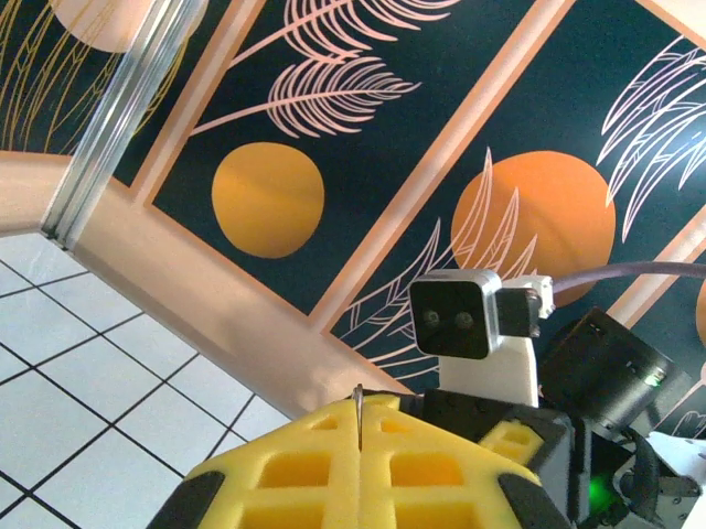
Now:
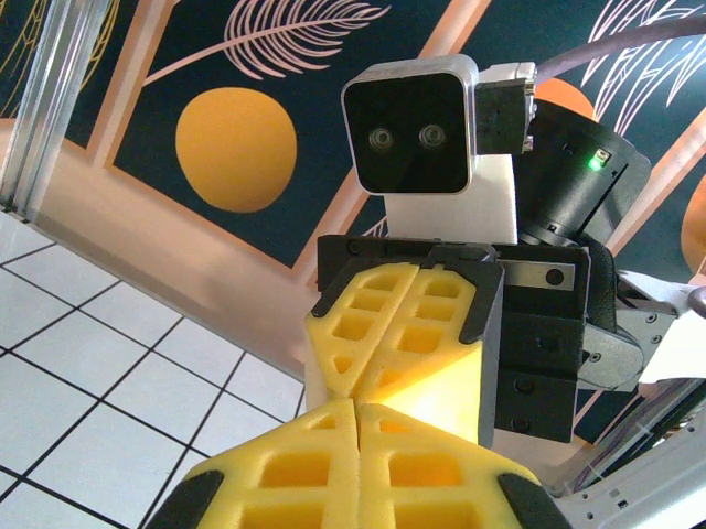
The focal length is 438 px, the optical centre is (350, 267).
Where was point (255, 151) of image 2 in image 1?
[285, 202]
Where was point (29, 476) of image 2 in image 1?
[35, 492]
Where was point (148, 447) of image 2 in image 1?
[151, 478]
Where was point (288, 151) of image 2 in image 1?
[315, 206]
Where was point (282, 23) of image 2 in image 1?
[322, 90]
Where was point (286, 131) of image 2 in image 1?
[315, 187]
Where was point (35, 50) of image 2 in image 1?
[101, 99]
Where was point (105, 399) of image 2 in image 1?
[116, 425]
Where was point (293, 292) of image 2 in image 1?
[307, 339]
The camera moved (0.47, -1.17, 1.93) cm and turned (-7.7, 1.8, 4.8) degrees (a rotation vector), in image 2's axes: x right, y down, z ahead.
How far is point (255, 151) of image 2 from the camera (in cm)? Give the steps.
Match in image 1: (285, 202)
Lens distortion: small
Corrected for the turn = (285, 202) rotated by (7.7, -1.8, -4.8) degrees = (261, 146)
Shift in x = 261 - 255 = 6 px, too small to triangulate
Depth by eye ≈ 62.3 cm
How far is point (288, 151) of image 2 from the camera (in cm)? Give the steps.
Match in image 1: (315, 206)
Lens distortion: small
Corrected for the turn = (315, 206) rotated by (7.7, -1.8, -4.8) degrees = (292, 148)
Shift in x = 292 - 288 = 4 px, too small to triangulate
Depth by eye ≈ 61.9 cm
